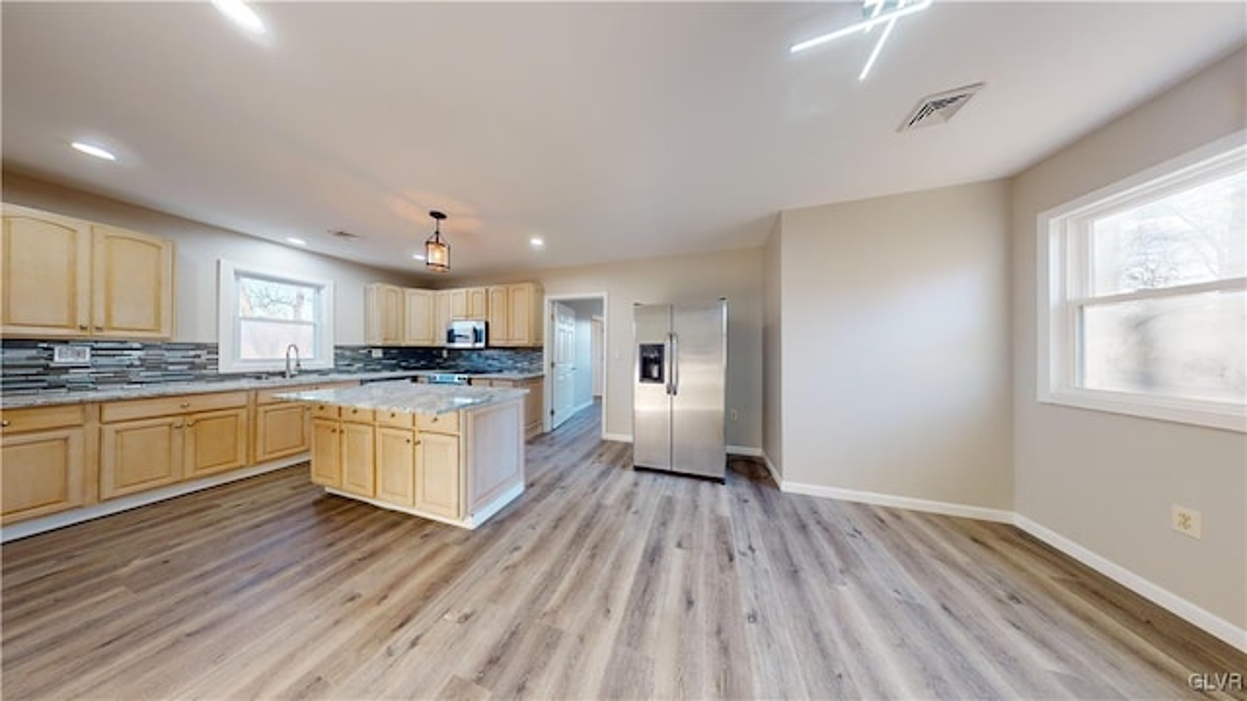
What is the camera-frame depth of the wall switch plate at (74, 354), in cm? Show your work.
Opposite edges: (52, 354), (91, 355)
Real size across the view: about 29.5 cm
Size in pixels = sqrt((91 - 52)^2 + (355 - 354)^2) = 39 px
Focal length: about 350 px
Depth = focal length * real size / size in pixels = 350 * 29.5 / 39 = 264.7 cm
